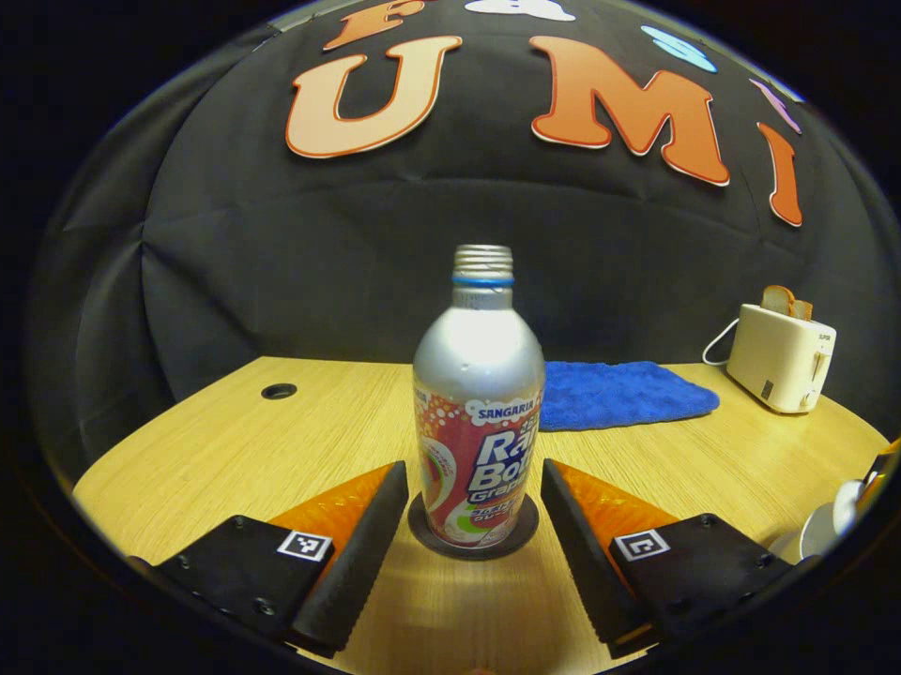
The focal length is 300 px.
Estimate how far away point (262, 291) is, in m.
0.40
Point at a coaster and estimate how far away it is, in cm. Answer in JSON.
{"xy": [474, 551], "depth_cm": 14.8}
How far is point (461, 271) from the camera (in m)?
0.11
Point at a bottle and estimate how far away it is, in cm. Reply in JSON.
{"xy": [478, 423], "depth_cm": 11.1}
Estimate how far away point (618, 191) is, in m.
0.34
